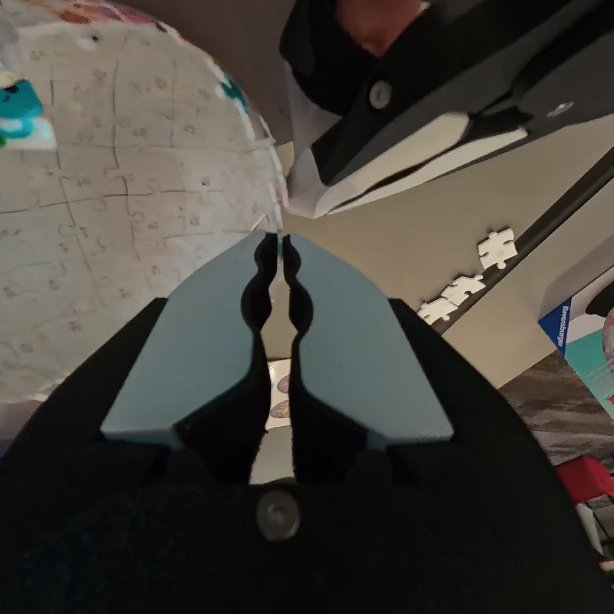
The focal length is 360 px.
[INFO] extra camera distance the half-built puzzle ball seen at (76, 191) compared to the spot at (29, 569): 46 millimetres
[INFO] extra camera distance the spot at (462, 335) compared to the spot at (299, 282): 267 millimetres
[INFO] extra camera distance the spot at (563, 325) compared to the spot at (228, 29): 208 millimetres
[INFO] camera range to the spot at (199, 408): 68 millimetres
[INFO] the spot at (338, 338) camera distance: 85 millimetres
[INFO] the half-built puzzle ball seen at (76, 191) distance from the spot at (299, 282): 66 millimetres
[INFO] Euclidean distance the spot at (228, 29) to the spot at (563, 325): 360 millimetres
